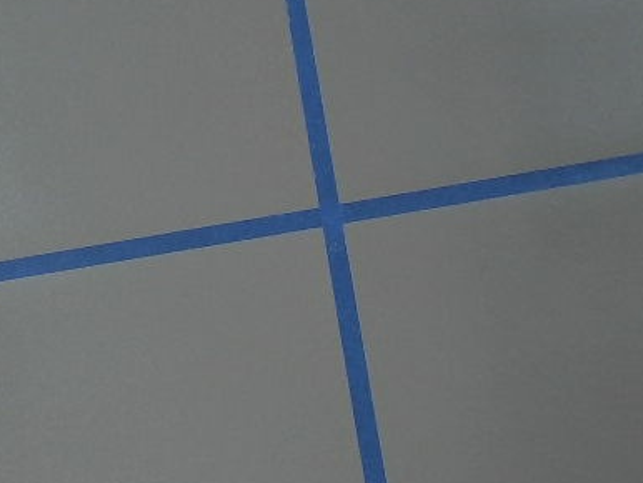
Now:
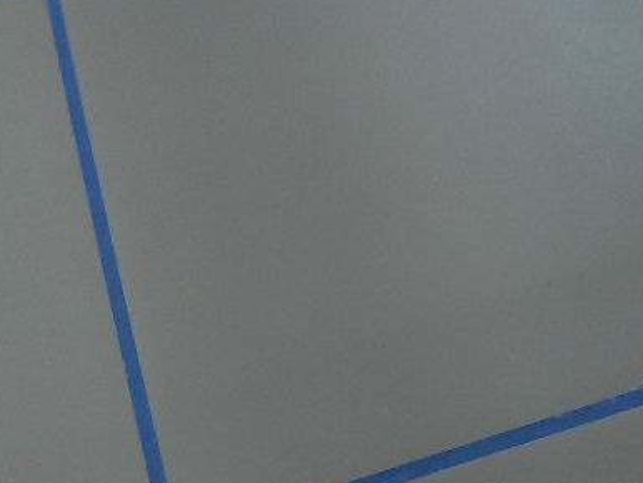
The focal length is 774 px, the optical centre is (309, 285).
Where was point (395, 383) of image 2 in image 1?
[619, 64]
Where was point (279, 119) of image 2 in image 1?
out of view
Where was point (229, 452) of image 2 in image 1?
[408, 117]
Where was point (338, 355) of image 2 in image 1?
[553, 22]
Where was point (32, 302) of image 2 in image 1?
out of view
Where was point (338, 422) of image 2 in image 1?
[544, 99]
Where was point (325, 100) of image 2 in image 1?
out of view
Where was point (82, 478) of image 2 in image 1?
[232, 125]
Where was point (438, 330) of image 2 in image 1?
out of view
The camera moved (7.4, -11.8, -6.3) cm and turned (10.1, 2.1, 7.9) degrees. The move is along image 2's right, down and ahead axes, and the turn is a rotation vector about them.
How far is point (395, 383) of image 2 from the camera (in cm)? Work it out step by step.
Match in image 1: (619, 64)
Lens distortion: small
With the camera's turn undone = (619, 64) rotated by (-10.1, -2.1, -7.9) degrees = (553, 171)
Shift in y = 171 - 383 = -212 px
Pixels from centre = 171 - 285 = -114 px
Depth = (focal length * move down - pixels from centre * move ahead) / shift = (774 * (-11.8) - (-114) * (-6.3)) / (-212) = (-9133.2 - 718.2) / (-212) = -9851.4 / (-212) = 46.5 cm
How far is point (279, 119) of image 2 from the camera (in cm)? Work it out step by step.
Match in image 1: out of view, so can't triangulate
Depth: about 51.7 cm
